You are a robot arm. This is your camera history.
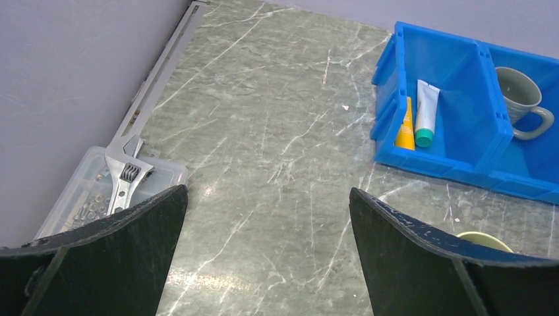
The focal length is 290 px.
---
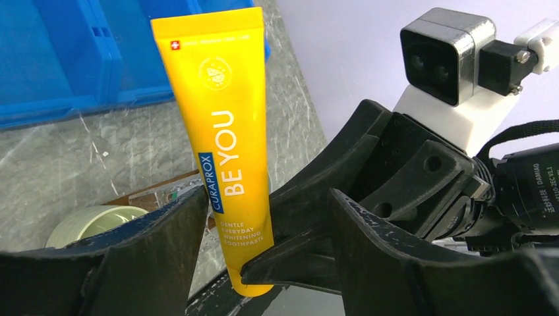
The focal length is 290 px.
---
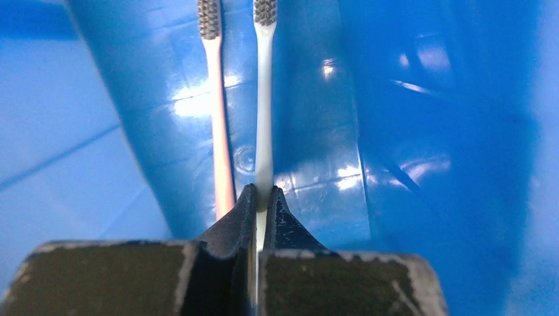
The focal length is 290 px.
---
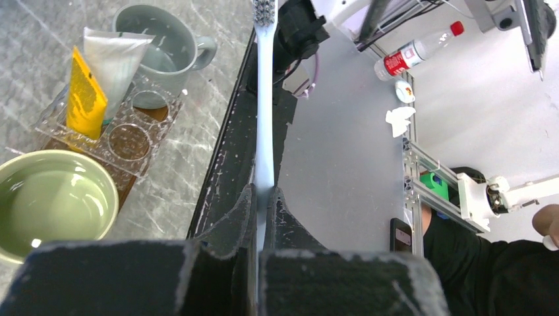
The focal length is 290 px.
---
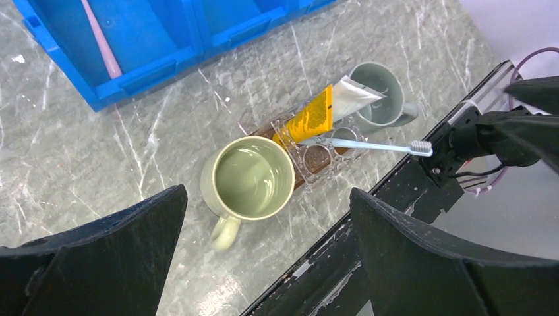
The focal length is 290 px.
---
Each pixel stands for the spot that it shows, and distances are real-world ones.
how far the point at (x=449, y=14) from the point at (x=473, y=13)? approx. 0.074 meters
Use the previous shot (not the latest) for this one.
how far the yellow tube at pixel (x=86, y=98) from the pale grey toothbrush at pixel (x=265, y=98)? approx. 0.171 meters
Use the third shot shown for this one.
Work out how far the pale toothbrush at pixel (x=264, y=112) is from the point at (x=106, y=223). approx. 0.089 meters
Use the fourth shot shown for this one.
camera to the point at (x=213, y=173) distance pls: approx. 0.436 meters
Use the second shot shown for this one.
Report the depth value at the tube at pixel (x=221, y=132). approx. 0.118 meters
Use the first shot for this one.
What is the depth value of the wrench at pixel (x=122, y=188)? approx. 0.343 meters
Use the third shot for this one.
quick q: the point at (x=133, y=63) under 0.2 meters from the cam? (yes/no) yes
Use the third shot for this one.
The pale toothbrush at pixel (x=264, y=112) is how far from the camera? approx. 0.131 meters
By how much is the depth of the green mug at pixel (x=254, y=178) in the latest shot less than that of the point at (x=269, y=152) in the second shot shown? 0.273 meters
